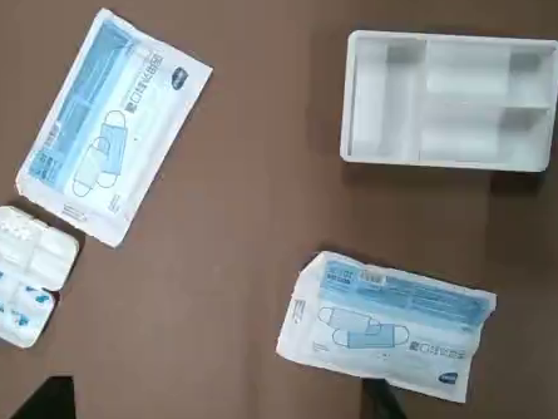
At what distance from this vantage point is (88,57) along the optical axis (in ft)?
1.84

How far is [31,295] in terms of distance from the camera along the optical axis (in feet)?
1.92

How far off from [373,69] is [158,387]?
47.3cm

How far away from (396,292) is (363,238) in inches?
3.00

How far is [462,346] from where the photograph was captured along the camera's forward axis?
60.9cm

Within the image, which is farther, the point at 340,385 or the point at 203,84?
the point at 340,385

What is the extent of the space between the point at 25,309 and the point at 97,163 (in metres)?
0.21

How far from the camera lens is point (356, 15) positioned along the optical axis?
579 mm

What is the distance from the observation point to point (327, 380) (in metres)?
0.61

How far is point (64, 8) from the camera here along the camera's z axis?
1.852 ft

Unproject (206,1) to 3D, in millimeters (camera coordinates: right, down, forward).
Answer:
(-85, -242, 570)

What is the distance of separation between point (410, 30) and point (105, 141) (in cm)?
38.0

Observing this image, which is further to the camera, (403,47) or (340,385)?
(340,385)

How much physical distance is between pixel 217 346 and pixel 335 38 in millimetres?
401

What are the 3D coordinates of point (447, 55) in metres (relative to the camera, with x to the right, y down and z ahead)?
(0.194, -0.178, 0.585)

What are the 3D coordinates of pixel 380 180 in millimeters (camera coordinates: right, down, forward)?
(121, -35, 596)

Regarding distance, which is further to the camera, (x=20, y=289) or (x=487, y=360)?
(x=487, y=360)

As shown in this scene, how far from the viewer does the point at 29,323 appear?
58.5 cm

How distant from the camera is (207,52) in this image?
0.57 meters

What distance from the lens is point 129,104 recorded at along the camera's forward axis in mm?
567

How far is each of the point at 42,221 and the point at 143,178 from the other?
139 millimetres
